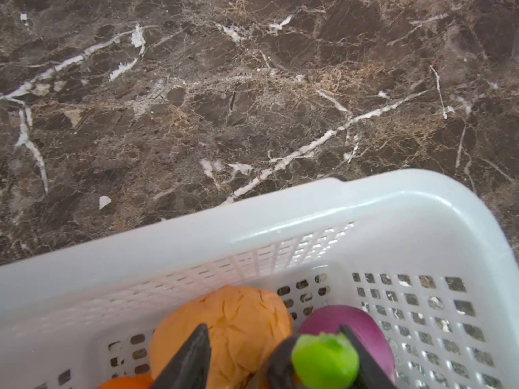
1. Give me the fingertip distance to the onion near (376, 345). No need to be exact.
8 centimetres.
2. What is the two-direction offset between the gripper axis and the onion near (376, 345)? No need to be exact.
6 centimetres right; 4 centimetres down.
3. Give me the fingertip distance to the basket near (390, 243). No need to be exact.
8 centimetres.
